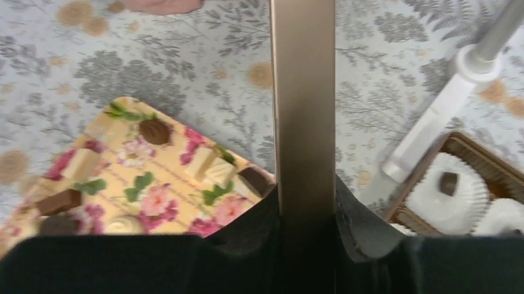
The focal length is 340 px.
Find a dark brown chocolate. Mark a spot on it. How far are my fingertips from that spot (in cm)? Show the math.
Where the fingertips would meet: at (310, 180), depth: about 14.9 cm
Dark brown chocolate: at (59, 224), depth: about 33.3 cm
Forward = object depth - fingertip depth = 33.3 - 14.9 = 18.4 cm
Right of the fingertips: about -25.4 cm
Down from the fingertips: about 6.8 cm
Distance = sqrt(forward^2 + right^2 + down^2) = sqrt(18.4^2 + (-25.4)^2 + 6.8^2) = 32.1 cm
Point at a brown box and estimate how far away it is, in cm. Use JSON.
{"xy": [508, 183], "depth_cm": 34.0}
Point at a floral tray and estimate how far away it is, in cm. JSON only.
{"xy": [139, 185], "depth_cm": 36.4}
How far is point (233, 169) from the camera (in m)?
0.36
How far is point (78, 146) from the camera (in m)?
0.37
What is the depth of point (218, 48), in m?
0.43
